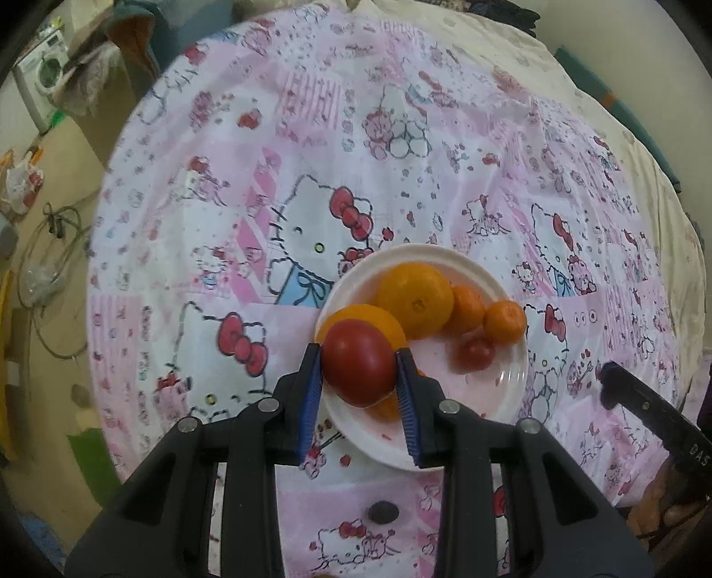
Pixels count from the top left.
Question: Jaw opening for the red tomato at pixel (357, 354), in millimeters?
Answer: Roughly 37 millimeters.

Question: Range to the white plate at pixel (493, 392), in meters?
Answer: Roughly 0.224 meters.

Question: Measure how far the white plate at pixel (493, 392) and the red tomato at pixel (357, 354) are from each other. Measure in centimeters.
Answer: Roughly 19.1 centimeters.

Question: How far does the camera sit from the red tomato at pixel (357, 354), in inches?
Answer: Roughly 4.1 inches.

